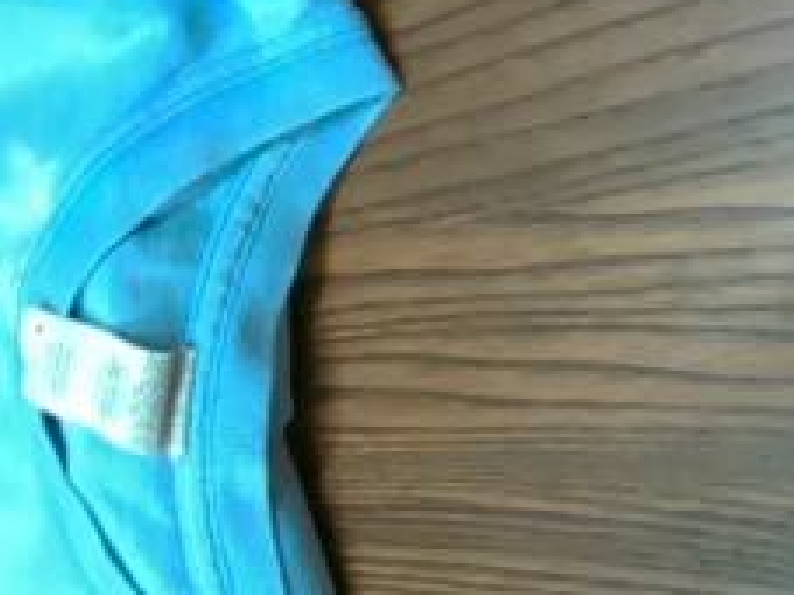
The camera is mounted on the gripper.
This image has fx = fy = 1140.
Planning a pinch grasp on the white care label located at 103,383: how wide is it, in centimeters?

Close to 2.5 cm.

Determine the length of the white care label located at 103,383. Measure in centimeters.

Approximately 4.4 cm.

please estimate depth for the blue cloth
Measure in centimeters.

It's 27.3 cm away.

